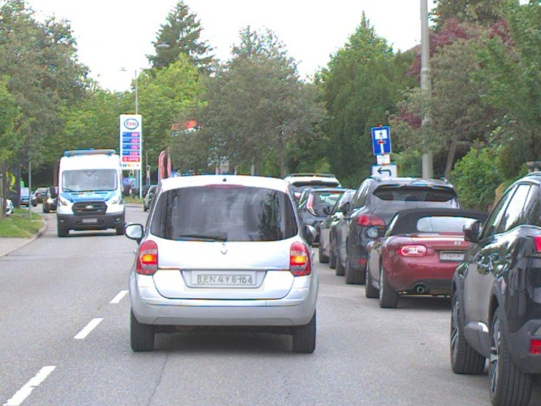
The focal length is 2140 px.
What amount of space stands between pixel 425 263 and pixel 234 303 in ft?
26.4

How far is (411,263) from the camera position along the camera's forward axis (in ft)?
85.1

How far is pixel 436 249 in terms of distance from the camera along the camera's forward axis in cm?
2559

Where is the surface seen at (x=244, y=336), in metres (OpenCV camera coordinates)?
(-0.23, 1.16, 18.71)

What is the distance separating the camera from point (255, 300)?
17925mm

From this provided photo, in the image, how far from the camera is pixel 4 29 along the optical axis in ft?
140

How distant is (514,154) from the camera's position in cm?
6366

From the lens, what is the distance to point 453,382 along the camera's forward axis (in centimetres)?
1666

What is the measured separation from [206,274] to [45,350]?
238 centimetres

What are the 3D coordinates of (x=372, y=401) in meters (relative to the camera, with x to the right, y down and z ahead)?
(0.72, 1.39, 15.12)

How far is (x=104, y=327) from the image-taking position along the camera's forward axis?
22442 mm

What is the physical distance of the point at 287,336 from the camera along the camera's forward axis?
61.7 ft

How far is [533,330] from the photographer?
1401 centimetres

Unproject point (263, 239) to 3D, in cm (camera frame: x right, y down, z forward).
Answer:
(-6, 31, 1810)

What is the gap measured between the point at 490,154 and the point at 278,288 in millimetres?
46567
